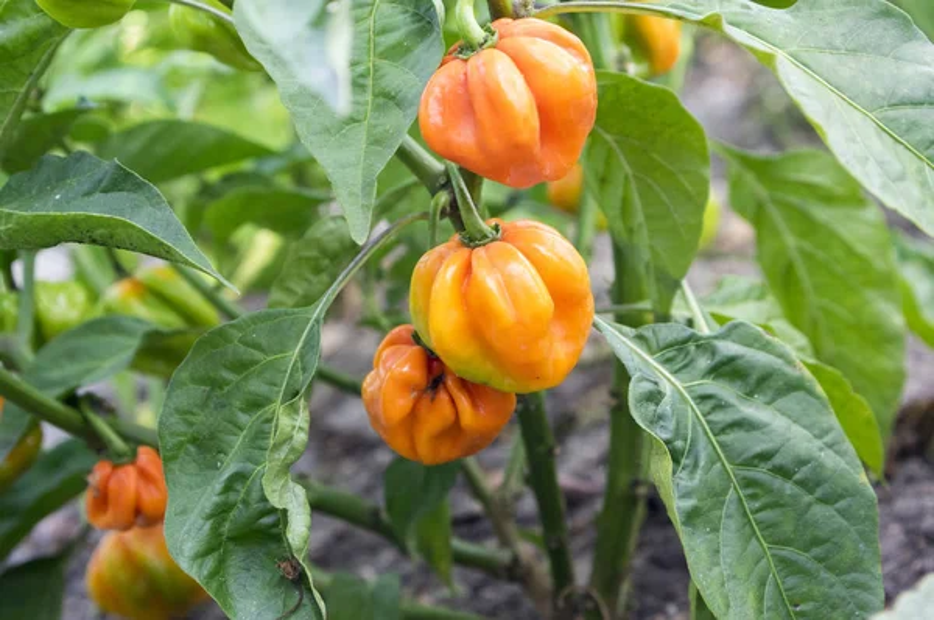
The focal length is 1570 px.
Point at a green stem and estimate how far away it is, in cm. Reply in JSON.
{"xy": [621, 463], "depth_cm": 52.6}
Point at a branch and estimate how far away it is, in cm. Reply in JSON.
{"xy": [385, 528], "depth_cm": 54.5}
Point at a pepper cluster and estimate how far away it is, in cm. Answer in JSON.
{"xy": [500, 274], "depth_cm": 39.1}
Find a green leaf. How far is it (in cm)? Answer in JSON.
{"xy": [827, 265], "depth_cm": 53.7}
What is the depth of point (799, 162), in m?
0.533
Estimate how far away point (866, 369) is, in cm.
53.8
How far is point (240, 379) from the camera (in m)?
0.418
